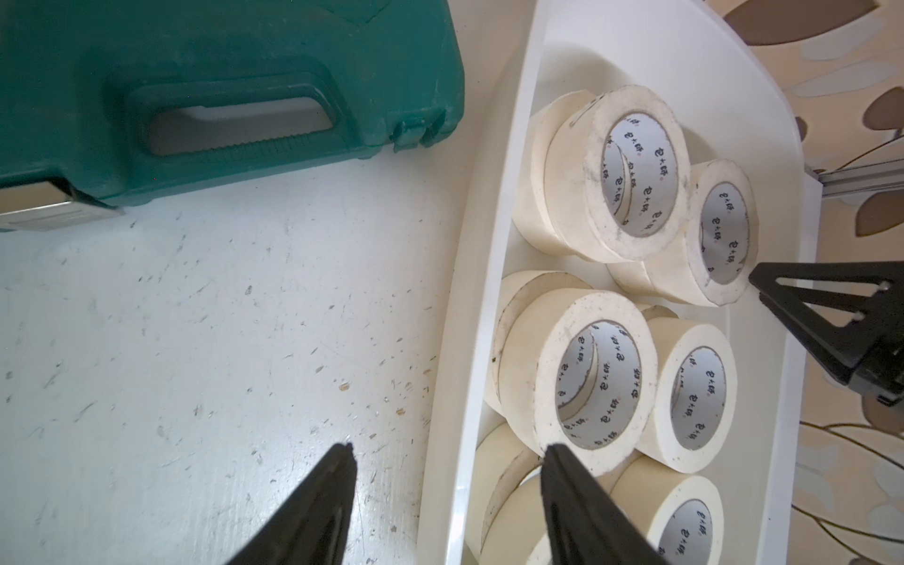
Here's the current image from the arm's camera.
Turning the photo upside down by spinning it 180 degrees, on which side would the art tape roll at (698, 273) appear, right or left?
left

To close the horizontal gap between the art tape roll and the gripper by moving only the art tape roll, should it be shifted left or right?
left

